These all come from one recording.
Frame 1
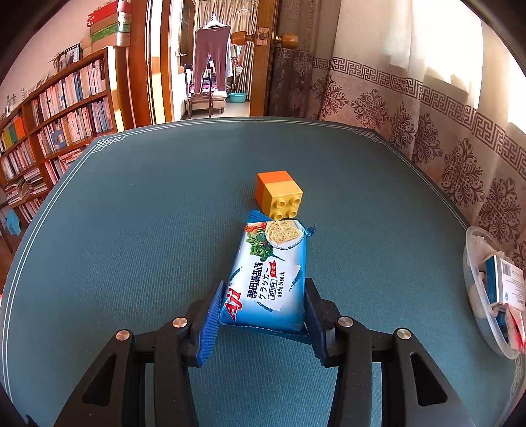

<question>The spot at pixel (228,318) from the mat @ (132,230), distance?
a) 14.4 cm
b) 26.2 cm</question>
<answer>a) 14.4 cm</answer>
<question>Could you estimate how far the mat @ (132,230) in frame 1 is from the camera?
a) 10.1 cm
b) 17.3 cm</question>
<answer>b) 17.3 cm</answer>
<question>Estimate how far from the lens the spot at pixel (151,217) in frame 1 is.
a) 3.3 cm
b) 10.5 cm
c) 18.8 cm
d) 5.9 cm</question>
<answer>c) 18.8 cm</answer>
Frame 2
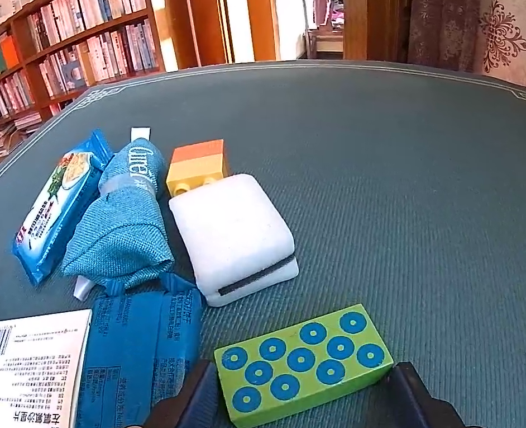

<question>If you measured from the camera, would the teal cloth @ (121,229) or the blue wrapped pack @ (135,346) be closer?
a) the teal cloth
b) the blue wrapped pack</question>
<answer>b) the blue wrapped pack</answer>
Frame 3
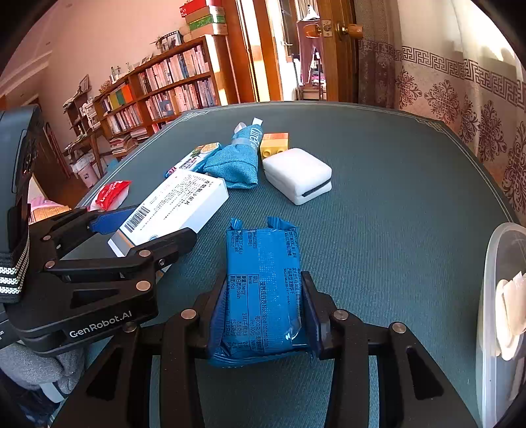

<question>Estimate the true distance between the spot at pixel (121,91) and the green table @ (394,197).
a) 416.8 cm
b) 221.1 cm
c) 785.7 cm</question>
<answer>b) 221.1 cm</answer>
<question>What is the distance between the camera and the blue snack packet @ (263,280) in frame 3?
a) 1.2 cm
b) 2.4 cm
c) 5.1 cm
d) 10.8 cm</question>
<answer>d) 10.8 cm</answer>
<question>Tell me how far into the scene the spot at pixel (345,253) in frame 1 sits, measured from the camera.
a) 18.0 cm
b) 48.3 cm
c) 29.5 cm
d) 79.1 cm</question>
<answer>a) 18.0 cm</answer>
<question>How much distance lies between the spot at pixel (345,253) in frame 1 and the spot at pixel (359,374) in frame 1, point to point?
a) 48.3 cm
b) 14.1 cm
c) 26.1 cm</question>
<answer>b) 14.1 cm</answer>
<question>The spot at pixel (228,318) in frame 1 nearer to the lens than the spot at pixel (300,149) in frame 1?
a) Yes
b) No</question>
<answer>a) Yes</answer>
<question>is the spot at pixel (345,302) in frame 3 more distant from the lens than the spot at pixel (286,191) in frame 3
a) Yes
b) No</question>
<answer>b) No</answer>
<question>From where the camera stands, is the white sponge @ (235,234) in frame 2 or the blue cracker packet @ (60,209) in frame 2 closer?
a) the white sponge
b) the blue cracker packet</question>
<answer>a) the white sponge</answer>
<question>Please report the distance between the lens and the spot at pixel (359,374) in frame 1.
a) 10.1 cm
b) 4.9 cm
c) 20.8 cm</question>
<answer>b) 4.9 cm</answer>
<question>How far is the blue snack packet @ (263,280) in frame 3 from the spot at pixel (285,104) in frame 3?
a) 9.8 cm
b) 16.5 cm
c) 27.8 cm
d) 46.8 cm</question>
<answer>d) 46.8 cm</answer>
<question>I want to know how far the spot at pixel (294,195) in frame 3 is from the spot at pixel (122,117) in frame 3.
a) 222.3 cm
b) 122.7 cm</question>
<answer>a) 222.3 cm</answer>
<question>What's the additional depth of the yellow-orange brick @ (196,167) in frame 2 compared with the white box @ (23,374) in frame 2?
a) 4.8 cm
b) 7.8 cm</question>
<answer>b) 7.8 cm</answer>
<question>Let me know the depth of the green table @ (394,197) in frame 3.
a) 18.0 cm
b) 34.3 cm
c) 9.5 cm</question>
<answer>a) 18.0 cm</answer>
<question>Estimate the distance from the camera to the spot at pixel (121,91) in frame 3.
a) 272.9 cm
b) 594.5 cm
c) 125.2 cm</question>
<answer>c) 125.2 cm</answer>
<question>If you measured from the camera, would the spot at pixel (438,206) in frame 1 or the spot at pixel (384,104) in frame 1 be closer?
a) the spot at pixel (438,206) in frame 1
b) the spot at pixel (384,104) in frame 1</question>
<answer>a) the spot at pixel (438,206) in frame 1</answer>
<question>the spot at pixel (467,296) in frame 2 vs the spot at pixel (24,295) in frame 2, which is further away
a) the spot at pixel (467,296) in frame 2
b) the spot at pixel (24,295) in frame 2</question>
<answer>b) the spot at pixel (24,295) in frame 2</answer>
